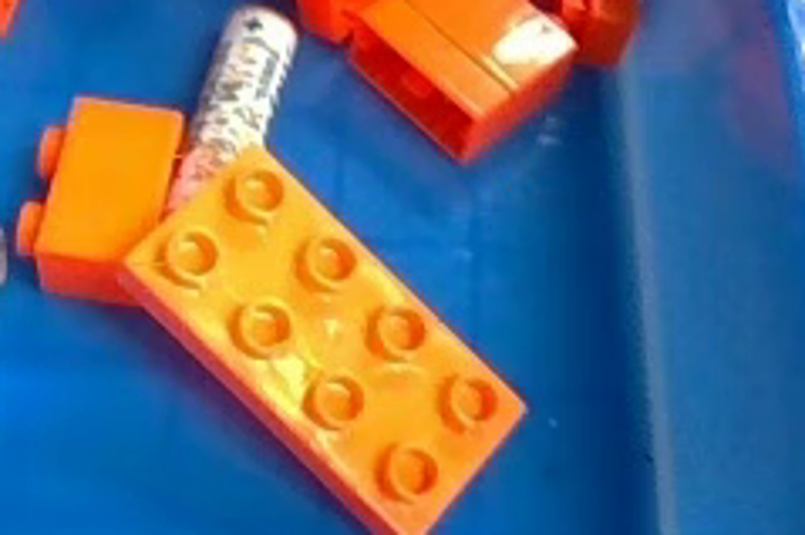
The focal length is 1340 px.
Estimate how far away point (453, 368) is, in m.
0.20
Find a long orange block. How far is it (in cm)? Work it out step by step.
Position in the image: (102, 163)
Opposite edges: (66, 292), (123, 102)
Size in pixels = sqrt((123 - 66)^2 + (292 - 102)^2) = 198 px
True size ≈ 3.2 cm
Depth = focal length * true size / size in pixels = 1340 * 3.2 / 198 = 21.7 cm
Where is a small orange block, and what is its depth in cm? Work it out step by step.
Position in the image: (250, 274)
Opposite edges: (186, 206), (467, 487)
Size in pixels = sqrt((467 - 186)^2 + (487 - 206)^2) = 397 px
True size ≈ 5.7 cm
Depth = focal length * true size / size in pixels = 1340 * 5.7 / 397 = 19.2 cm
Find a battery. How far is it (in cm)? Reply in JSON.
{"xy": [257, 45], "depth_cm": 22.2}
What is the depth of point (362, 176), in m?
0.23
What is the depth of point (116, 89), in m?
0.23
